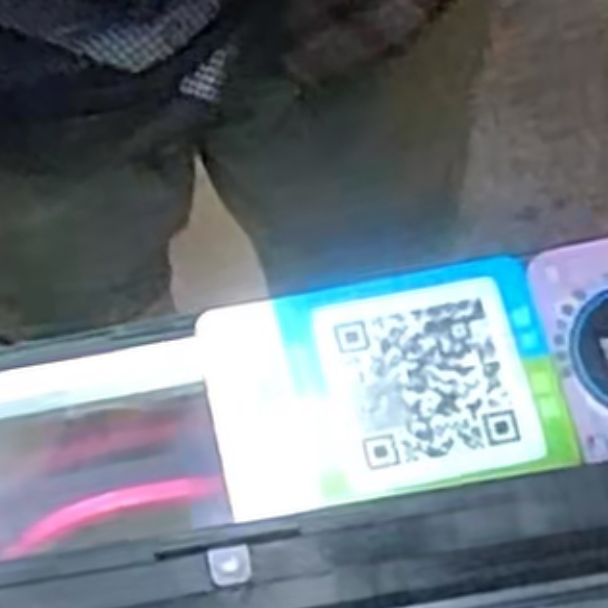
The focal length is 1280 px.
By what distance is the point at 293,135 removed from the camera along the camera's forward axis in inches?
28.10

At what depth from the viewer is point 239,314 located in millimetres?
487

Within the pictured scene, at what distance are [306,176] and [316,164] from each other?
1.4cm

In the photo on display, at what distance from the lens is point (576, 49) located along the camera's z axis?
1679mm

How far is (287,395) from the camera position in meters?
0.478

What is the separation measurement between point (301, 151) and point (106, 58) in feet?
0.659

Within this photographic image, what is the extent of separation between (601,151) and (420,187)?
0.879m

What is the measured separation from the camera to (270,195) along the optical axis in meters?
0.779

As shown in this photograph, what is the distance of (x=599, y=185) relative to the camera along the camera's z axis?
63.07 inches

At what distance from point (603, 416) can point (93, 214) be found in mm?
427

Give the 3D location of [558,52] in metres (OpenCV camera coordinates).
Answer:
(0.326, -0.322, 1.674)

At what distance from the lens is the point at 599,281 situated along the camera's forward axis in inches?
19.64

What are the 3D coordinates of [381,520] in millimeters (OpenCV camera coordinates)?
(24, 68, 405)

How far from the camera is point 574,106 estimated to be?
163.7 centimetres

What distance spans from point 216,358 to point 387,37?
0.718ft

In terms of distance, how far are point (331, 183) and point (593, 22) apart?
3.441ft

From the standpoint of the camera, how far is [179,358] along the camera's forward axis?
48.3cm

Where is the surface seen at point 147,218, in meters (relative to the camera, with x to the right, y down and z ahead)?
(-0.104, -0.057, 0.844)
